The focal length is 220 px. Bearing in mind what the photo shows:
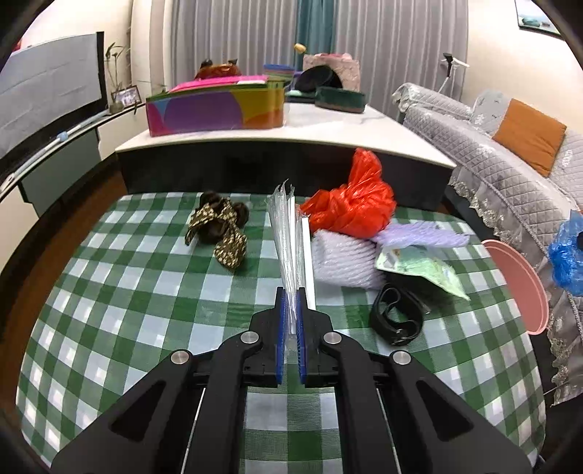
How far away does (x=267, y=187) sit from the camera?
13.23 inches

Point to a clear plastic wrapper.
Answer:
[285,233]

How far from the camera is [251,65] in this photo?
1.55 meters

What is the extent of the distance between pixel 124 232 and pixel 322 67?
0.71 metres

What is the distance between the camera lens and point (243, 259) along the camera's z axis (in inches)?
9.98

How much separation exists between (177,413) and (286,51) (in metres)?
2.20

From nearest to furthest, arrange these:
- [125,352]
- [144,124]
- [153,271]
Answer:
[125,352] < [153,271] < [144,124]

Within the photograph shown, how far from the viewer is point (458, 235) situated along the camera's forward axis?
228 millimetres

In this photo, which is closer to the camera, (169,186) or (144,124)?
(169,186)

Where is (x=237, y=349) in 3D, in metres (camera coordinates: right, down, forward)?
(-0.018, 0.036, 0.065)

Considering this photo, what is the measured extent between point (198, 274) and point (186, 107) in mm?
258

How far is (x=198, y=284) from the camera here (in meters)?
0.22

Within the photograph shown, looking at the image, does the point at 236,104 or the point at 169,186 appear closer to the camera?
the point at 236,104

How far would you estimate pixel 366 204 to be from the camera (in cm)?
22.8

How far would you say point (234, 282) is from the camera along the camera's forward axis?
8.97 inches

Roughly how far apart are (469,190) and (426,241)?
860mm

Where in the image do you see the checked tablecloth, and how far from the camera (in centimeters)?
(120,277), 21.4 centimeters

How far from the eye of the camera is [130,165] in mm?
305

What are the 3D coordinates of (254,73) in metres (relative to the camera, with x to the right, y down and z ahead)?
(-0.331, -1.479, 1.605)
